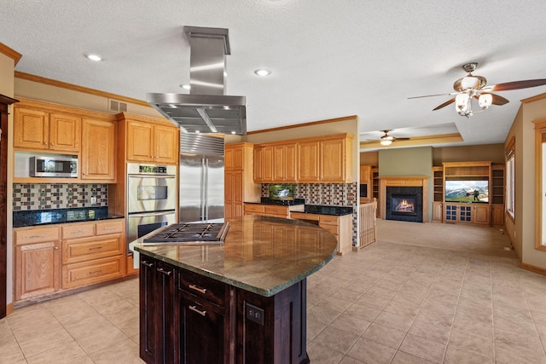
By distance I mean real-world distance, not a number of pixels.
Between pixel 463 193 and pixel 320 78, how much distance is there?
832 cm

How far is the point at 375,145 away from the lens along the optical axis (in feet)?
31.5

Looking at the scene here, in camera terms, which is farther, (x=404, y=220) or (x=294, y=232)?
(x=404, y=220)

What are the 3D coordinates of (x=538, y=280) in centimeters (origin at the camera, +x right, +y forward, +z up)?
(377, 378, -139)

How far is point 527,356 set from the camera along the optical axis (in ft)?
7.00

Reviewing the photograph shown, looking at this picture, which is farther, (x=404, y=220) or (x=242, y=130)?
(x=404, y=220)

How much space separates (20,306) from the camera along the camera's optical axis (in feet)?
9.55

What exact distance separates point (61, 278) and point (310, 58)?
12.5 ft

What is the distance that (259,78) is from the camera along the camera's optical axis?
334cm

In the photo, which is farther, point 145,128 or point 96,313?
point 145,128

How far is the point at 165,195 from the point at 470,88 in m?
4.23

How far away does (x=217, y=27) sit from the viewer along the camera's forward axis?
2.23m

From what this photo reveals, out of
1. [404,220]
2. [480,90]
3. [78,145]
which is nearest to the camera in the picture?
[480,90]

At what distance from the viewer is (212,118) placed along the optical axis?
2373 millimetres

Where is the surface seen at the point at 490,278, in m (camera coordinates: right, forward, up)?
(3.17, 3.88, -1.40)

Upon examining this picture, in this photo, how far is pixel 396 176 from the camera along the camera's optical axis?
9961 mm

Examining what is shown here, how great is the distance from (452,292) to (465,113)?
2209 mm

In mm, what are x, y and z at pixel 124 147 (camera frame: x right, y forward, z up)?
(-2080, 3719, 489)

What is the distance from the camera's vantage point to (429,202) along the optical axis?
9.46 meters

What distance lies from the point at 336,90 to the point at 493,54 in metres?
1.73

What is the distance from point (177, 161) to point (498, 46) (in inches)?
167

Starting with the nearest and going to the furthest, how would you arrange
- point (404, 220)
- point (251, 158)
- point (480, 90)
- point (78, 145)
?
point (480, 90), point (78, 145), point (251, 158), point (404, 220)

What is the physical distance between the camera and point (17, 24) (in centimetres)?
222
